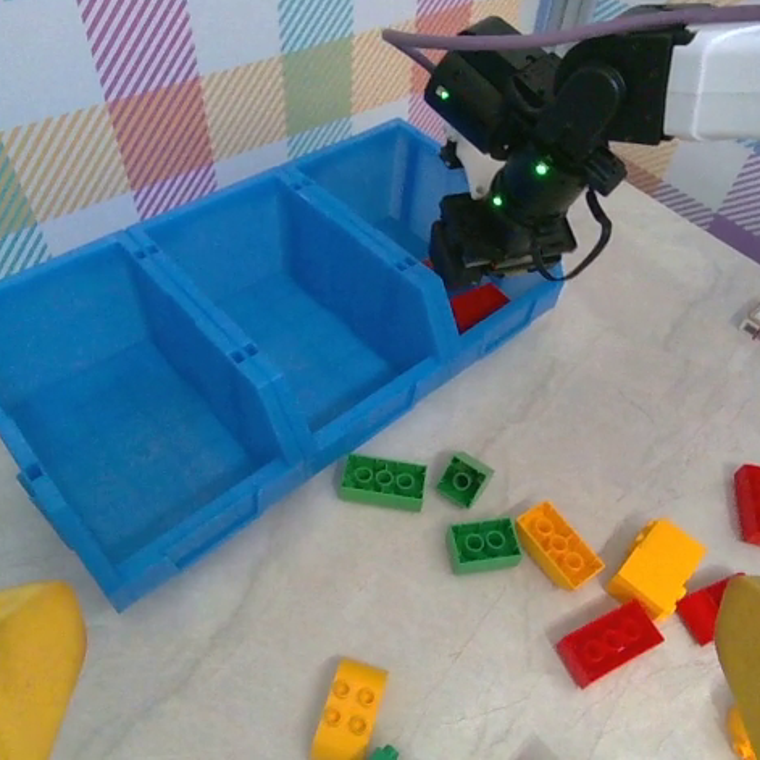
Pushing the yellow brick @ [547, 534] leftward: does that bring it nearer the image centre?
Yes
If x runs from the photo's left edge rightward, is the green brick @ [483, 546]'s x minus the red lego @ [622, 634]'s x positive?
No
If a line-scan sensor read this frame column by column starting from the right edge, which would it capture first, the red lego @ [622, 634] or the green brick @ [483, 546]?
The red lego
